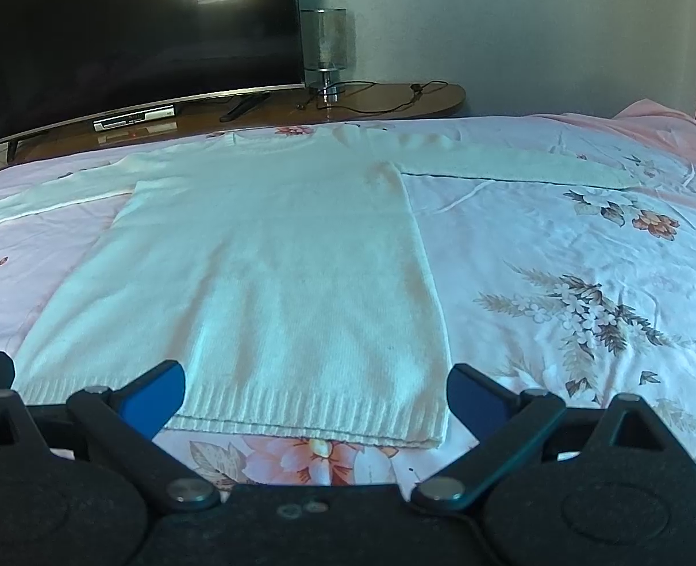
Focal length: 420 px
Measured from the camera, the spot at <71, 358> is 23.8 centimetres away.
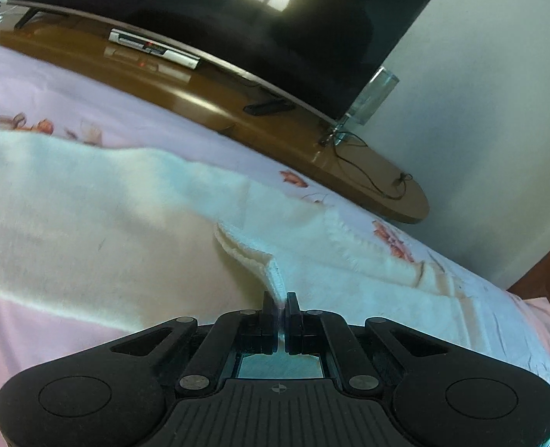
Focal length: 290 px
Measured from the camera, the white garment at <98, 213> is 13.8 centimetres away.
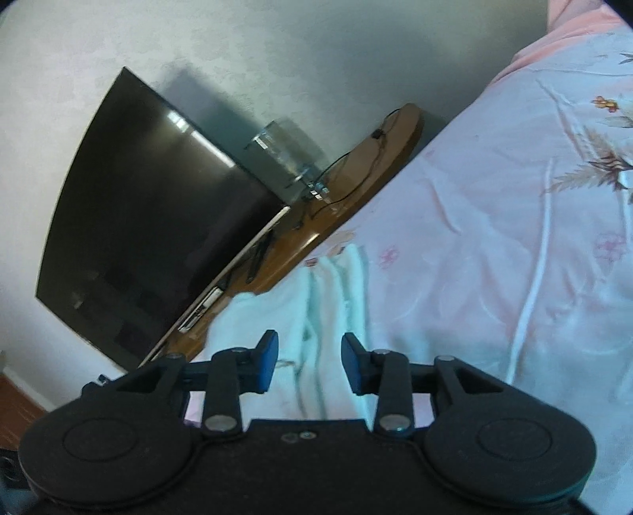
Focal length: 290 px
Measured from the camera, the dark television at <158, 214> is 81.2 centimetres away.
